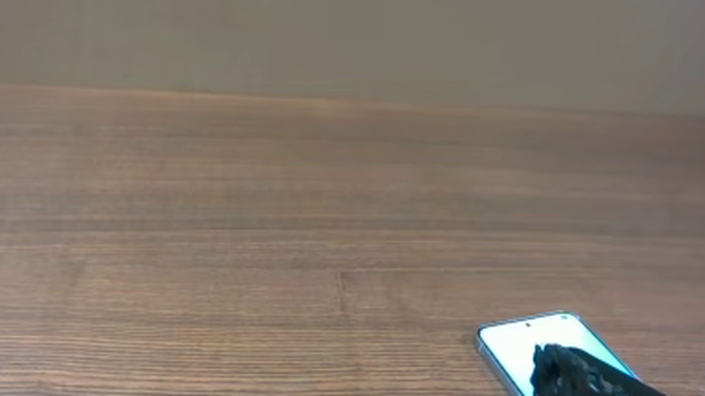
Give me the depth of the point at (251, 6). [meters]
About 0.566 m
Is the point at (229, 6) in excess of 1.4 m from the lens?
No
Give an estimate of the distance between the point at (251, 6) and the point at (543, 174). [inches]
About 12.4 in
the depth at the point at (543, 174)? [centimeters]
About 55.1 cm
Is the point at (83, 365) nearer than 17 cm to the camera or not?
No
